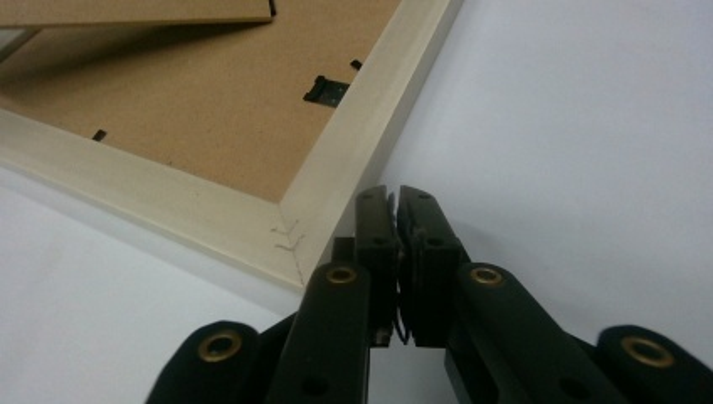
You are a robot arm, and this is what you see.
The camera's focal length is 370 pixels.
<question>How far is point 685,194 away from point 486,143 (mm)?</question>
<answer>About 69 mm</answer>
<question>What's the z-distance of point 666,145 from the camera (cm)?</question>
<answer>About 13.8 cm</answer>
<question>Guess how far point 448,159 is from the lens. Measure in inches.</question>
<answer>About 5.9 in</answer>
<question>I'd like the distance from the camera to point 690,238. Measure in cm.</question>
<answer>About 11.9 cm</answer>
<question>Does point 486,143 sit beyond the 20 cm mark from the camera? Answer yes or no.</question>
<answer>No</answer>
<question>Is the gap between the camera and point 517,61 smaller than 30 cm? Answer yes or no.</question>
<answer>Yes</answer>
